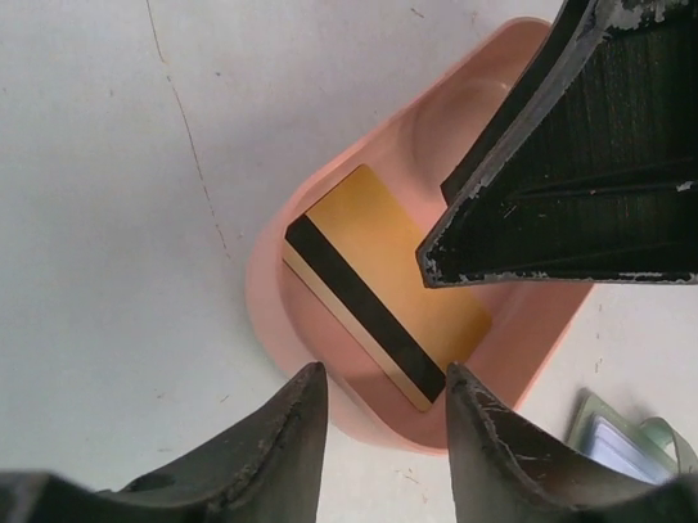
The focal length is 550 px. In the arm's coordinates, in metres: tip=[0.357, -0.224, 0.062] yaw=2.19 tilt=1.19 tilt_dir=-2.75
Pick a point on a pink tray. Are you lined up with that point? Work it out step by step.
Pink tray: at (413, 148)
Spot straight below the gripper: (308, 393)
Offset right in the image ≈ 0.040 m
Offset up in the image ≈ 0.104 m
Image right, in the arm's axes = (cos(yaw), sin(yaw)) = (cos(2.19), sin(2.19)) = (-0.580, 0.814)
Image up, in the arm's axes = (-sin(yaw), cos(yaw)) = (-0.814, -0.580)
Move = offset right × image right + offset up × image up = 0.040 × (-0.580, 0.814) + 0.104 × (-0.814, -0.580) = (-0.108, -0.028) m
Goal = tip + move = (0.357, -0.224) + (-0.108, -0.028) = (0.249, -0.252) m
Distance to move = √((-0.108)² + (-0.028)²) = 0.112 m
Lined up (within 0.02 m)? 0.112 ≥ 0.02, so no
